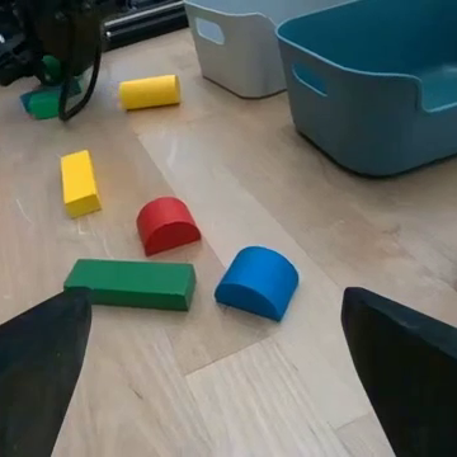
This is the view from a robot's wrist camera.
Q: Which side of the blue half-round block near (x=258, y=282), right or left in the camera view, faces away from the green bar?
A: right
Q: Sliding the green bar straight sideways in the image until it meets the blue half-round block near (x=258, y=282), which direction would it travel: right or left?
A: right
